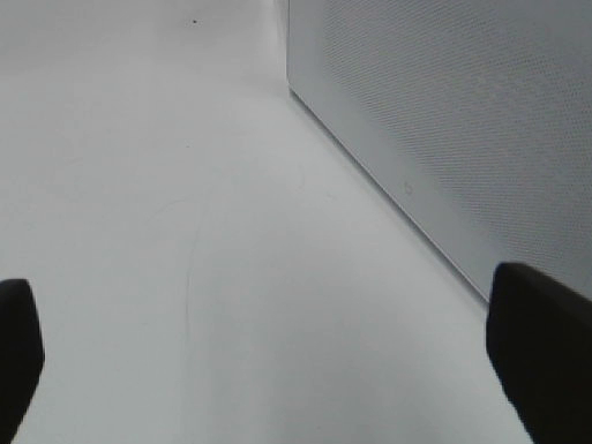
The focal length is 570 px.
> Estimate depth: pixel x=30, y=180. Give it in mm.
It's 475 mm away.
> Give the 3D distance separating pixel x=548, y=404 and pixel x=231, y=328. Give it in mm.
I'd say 301 mm.
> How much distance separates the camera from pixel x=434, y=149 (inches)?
Depth: 14.8 in.
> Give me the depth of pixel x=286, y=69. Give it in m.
Estimated at 0.528 m.
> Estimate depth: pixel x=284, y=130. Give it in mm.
That's 512 mm.
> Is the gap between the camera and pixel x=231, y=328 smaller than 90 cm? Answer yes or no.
yes
